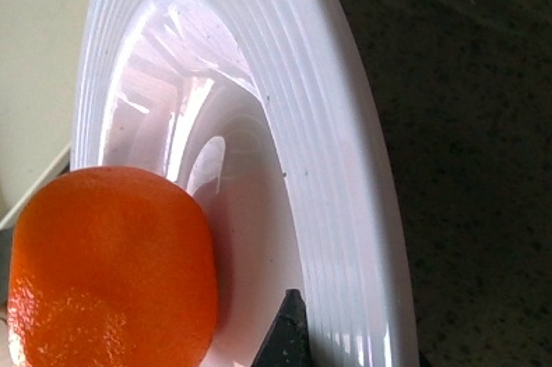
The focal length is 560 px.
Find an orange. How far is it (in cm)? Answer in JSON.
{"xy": [112, 279], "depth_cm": 13.9}
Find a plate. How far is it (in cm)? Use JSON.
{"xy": [221, 83], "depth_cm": 15.0}
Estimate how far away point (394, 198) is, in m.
0.062
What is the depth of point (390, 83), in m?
0.165
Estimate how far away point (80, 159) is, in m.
0.217
